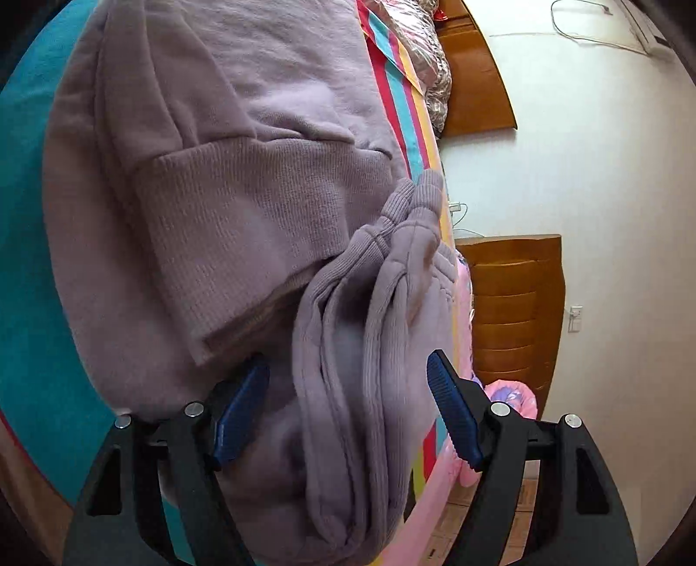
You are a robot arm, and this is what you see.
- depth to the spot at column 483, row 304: 1.38 meters
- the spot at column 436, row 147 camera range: 0.42 meters
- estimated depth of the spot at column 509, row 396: 1.27 meters
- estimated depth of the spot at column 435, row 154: 0.41 meters
